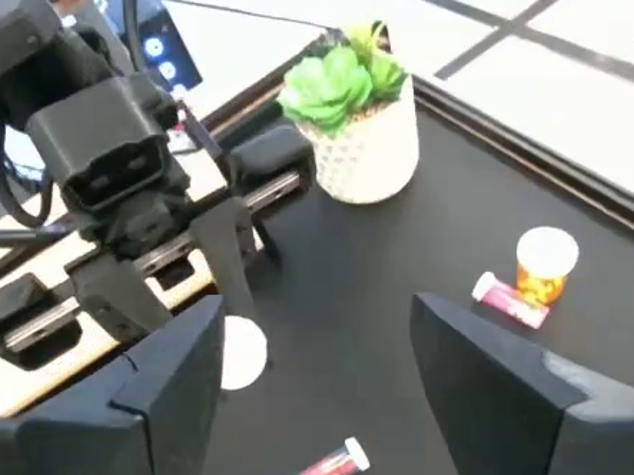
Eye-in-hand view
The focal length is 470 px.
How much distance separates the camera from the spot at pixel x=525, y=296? 44.2 centimeters
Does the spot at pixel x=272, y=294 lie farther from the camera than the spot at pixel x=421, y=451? yes
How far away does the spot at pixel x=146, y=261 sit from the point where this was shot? 23.1 centimeters
